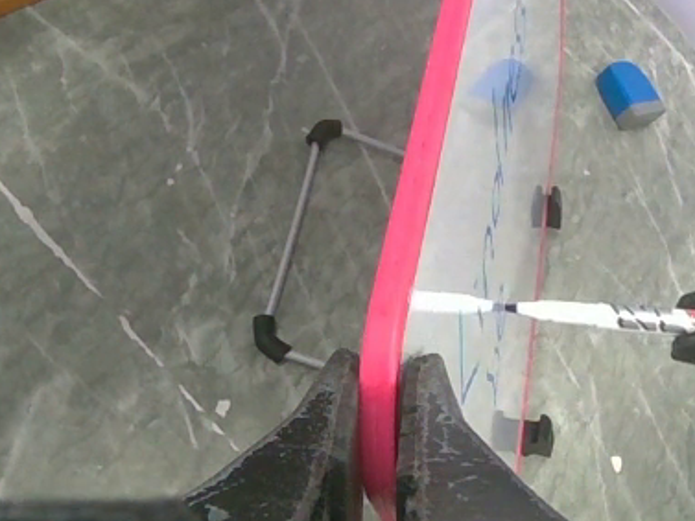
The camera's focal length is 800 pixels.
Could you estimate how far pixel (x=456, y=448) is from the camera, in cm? Approximately 9.4 cm.
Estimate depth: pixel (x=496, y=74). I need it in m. It's roughly 0.211 m from the lens.
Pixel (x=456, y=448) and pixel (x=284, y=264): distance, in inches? The distance is about 13.3 in.
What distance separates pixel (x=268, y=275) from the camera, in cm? Somewhere near 42.3 cm.
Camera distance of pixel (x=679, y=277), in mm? Pixel (x=679, y=277) sits about 572 mm away.
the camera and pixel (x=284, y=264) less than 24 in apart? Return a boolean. true
